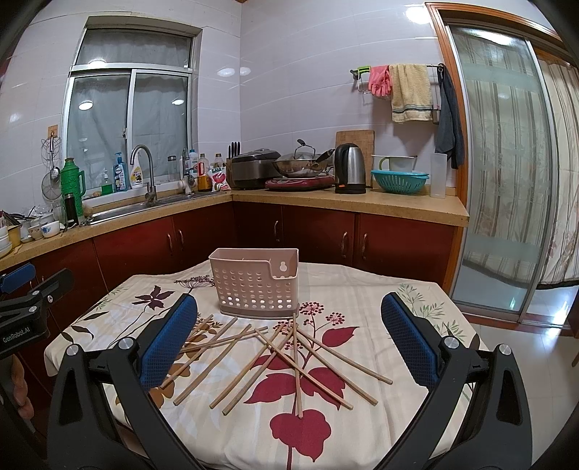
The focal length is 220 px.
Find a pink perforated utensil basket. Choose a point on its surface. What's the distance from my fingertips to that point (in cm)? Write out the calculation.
Where the fingertips would meet: at (292, 294), depth: about 12.9 cm
Pink perforated utensil basket: at (256, 281), depth: about 44.3 cm
Ahead = object depth - fingertip depth = 44.3 - 12.9 = 31.4 cm
Right of the fingertips: about -7.0 cm
Down from the fingertips: about 6.2 cm
Straight-line distance = sqrt(ahead^2 + right^2 + down^2) = sqrt(31.4^2 + (-7.0)^2 + 6.2^2) = 32.8 cm
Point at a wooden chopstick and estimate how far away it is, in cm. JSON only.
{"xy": [354, 364], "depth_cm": 32.4}
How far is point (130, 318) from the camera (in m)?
0.431
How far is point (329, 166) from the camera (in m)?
1.278
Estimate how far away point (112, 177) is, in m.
1.078
